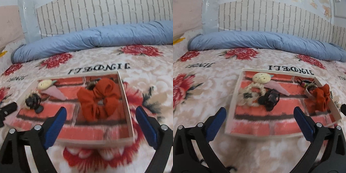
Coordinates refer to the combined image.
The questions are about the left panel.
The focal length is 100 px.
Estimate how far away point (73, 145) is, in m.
0.147
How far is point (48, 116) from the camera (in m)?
0.220
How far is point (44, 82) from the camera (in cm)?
29.5
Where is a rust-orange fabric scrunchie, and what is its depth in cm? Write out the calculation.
Pixel: (100, 99)
Edges: (95, 83), (106, 118)
Span in the image = √((106 − 95)² + (118 − 83)²) = 37 px
Physical span ≈ 8.0 cm
Depth = focal length × physical span ÷ span in the image = 100 × 8.0 ÷ 37 = 21.6 cm
